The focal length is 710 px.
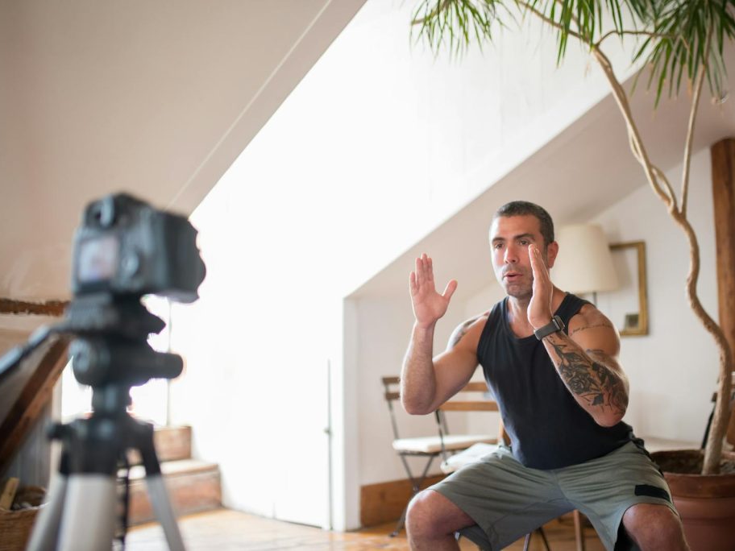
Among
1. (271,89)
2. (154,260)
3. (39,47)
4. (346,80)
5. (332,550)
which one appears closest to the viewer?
(154,260)

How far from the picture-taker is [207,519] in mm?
3699

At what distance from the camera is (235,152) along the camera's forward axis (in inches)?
82.6

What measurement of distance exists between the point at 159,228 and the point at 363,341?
269 cm

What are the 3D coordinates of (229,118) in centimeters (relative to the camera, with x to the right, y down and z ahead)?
(-39, -44, 201)

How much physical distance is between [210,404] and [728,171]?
9.90 feet

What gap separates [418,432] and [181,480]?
1297 millimetres

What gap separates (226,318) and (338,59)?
5.17 ft

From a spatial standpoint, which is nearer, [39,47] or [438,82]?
[39,47]

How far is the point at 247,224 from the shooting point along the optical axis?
400 cm

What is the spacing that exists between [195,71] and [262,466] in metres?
2.44

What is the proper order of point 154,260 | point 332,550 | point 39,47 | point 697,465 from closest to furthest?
point 154,260
point 39,47
point 697,465
point 332,550

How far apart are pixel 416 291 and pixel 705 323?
1164 millimetres

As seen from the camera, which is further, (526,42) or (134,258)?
(526,42)

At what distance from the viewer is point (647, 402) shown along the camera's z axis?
3553 millimetres

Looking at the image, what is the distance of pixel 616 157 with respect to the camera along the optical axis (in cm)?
325

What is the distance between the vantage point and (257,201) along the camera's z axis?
13.0 ft

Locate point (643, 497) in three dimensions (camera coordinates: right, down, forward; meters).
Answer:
(0.62, 0.50, 1.58)

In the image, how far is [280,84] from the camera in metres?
2.00

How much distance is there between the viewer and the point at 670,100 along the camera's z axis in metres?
2.90

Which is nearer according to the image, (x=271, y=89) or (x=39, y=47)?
(x=39, y=47)

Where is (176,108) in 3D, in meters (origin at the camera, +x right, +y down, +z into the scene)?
(-0.51, -0.45, 1.91)

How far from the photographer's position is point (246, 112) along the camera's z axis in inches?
79.4
